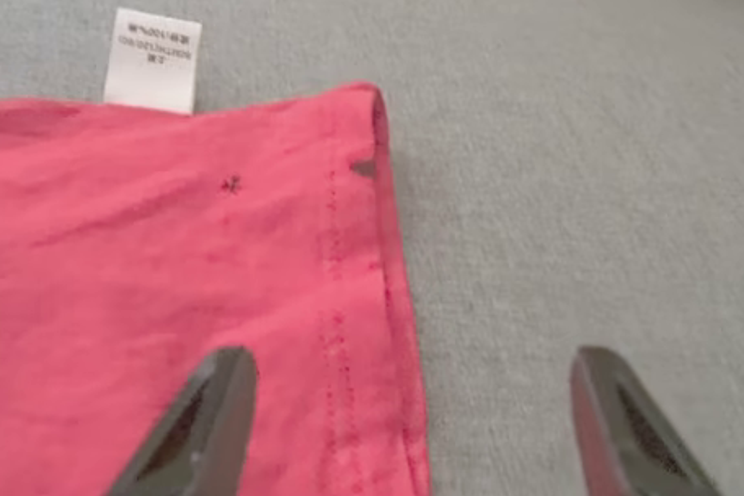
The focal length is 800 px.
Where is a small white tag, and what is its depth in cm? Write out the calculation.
Location: (149, 80)
Endpoints: (111, 55), (195, 66)
Apparent size = √((195 − 111)² + (66 − 55)²) = 85 px
True size ≈ 2.7 cm
Distance from the camera = focal length × true size / apparent size = 800 × 2.7 / 85 = 25.4 cm
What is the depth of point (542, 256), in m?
0.244
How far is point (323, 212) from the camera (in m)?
0.220
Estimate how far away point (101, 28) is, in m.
0.286
